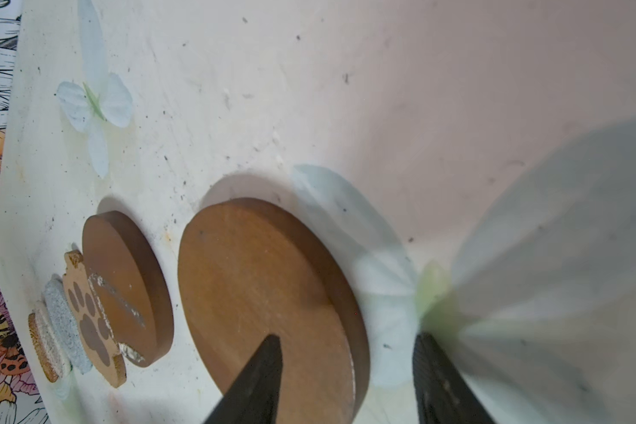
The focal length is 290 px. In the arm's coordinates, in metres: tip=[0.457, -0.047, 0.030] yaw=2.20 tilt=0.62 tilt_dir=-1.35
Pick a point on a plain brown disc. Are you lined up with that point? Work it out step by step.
Plain brown disc: at (262, 282)
Going straight down, the gripper lands at: (354, 338)
Error right in the picture: about -0.041 m
Error up in the picture: about 0.008 m
Picture right, in the arm's axes = (cos(yaw), sin(yaw)) = (cos(2.20), sin(2.20)) = (-0.589, 0.808)
Picture up, in the arm's axes = (-sin(yaw), cos(yaw)) = (-0.808, -0.589)
Move = error right * picture right + error up * picture up = -0.041 * (-0.589, 0.808) + 0.008 * (-0.808, -0.589) = (0.018, -0.038) m
New position = tip + move = (0.457, -0.047) + (0.018, -0.038) = (0.475, -0.085) m
Distance to move = sqrt(0.018^2 + (-0.038)^2) = 0.042 m
Lined up (within 0.02 m)? 0.042 >= 0.02, so no
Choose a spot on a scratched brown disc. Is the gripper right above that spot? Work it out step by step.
Scratched brown disc: at (124, 273)
Going straight down, the gripper lands at: (354, 338)
Error right in the picture: about -0.173 m
Error up in the picture: about -0.026 m, after correcting for the viewing angle (in raw pixels, the point is above the landing spot)
Picture right, in the arm's axes = (cos(yaw), sin(yaw)) = (cos(2.20), sin(2.20)) = (-0.589, 0.808)
Picture up, in the arm's axes = (-sin(yaw), cos(yaw)) = (-0.808, -0.589)
Move = error right * picture right + error up * picture up = -0.173 * (-0.589, 0.808) + (-0.026) * (-0.808, -0.589) = (0.123, -0.124) m
New position = tip + move = (0.457, -0.047) + (0.123, -0.124) = (0.580, -0.171) m
Distance to move = sqrt(0.123^2 + (-0.124)^2) = 0.175 m
Lined up (within 0.02 m)? 0.175 >= 0.02, so no
